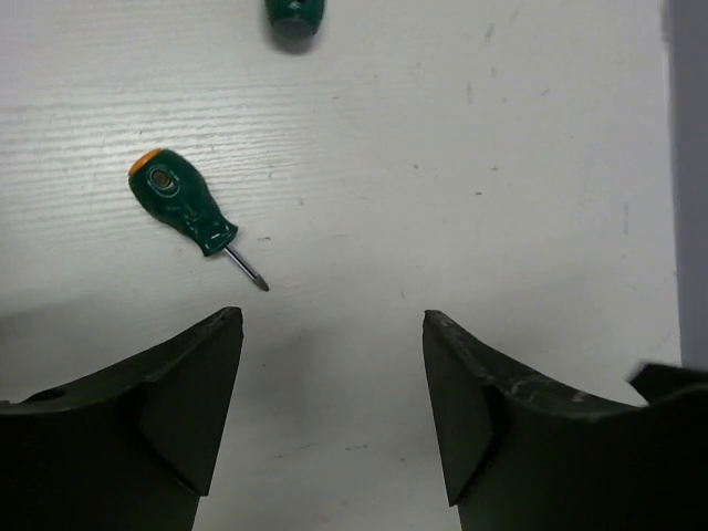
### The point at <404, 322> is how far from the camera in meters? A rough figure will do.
0.30 m

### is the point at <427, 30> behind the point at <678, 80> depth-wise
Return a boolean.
false

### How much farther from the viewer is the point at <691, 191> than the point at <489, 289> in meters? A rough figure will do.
0.07 m

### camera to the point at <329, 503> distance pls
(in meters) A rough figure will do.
0.29 m

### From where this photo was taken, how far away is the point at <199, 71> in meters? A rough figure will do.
0.24 m

